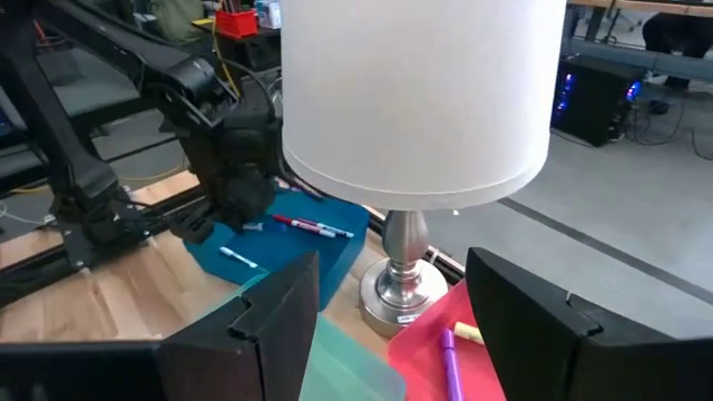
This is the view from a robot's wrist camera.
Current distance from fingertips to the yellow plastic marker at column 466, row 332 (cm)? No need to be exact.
My estimate: 41 centimetres.
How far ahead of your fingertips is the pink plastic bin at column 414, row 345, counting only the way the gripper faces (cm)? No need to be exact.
Roughly 27 centimetres.
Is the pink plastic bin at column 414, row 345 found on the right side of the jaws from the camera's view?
Yes.
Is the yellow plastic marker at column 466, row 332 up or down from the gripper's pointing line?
Shift down.
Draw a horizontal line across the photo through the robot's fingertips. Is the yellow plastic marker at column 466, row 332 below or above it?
In the photo, the yellow plastic marker at column 466, row 332 is below the robot's fingertips.
